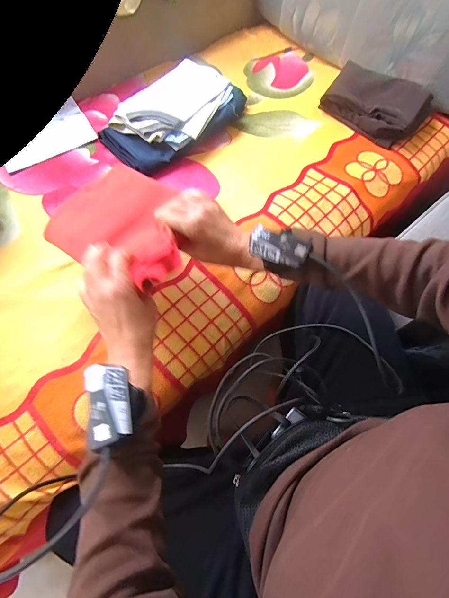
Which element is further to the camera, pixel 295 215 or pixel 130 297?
pixel 295 215

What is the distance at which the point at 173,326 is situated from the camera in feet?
1.612

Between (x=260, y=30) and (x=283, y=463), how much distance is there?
4.119 ft

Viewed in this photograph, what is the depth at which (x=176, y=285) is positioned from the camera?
1.703ft

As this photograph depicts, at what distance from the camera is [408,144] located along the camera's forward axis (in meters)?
0.697

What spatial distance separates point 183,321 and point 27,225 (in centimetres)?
39.2

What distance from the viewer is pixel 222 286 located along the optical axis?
52.1 centimetres

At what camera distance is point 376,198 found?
0.630 m

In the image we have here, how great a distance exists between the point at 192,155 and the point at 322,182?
0.994ft

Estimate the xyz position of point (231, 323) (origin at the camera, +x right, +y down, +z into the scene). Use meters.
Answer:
(0.012, 0.043, 0.511)

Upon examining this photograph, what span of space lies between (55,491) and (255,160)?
74.7cm

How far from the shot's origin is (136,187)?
0.464 metres

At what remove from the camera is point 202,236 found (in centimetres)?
37.3

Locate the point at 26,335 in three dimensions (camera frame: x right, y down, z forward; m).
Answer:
(-0.333, 0.062, 0.487)

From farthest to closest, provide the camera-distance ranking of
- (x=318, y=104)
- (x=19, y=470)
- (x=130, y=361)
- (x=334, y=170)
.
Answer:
(x=318, y=104) > (x=334, y=170) > (x=19, y=470) > (x=130, y=361)

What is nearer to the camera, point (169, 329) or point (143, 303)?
point (143, 303)

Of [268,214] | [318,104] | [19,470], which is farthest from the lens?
[318,104]

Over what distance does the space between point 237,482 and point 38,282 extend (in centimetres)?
47.3

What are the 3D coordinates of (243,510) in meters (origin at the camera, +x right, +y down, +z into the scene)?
(0.023, 0.250, 0.342)

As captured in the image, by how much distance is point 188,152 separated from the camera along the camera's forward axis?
672mm

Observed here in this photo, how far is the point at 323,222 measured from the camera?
594 millimetres

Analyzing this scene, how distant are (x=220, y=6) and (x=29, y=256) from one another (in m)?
0.949
